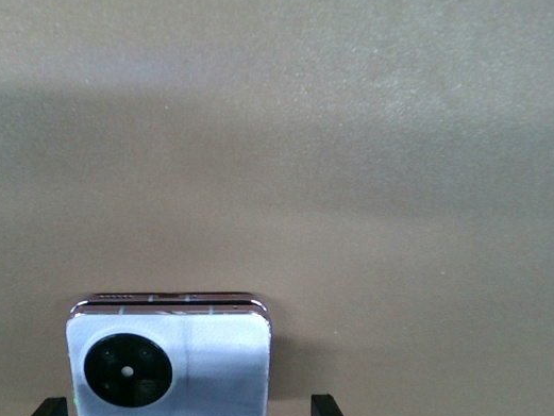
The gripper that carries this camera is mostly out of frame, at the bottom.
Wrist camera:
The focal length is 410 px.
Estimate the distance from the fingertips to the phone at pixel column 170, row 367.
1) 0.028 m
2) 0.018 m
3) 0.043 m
1) 0.028 m
